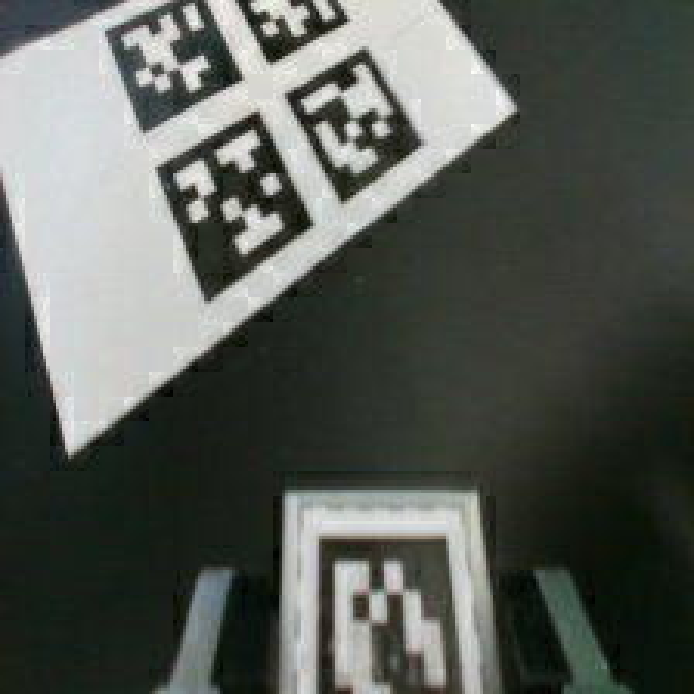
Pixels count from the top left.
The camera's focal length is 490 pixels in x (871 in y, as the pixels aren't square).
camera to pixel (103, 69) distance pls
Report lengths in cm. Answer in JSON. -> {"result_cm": 22.3}
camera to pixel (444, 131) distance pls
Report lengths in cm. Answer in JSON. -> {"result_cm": 23.3}
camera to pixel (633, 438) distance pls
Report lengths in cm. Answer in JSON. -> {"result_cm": 18.4}
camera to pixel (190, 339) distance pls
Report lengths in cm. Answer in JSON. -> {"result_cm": 17.7}
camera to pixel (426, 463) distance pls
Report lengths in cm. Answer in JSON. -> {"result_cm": 17.1}
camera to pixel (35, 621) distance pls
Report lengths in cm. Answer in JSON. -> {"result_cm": 14.0}
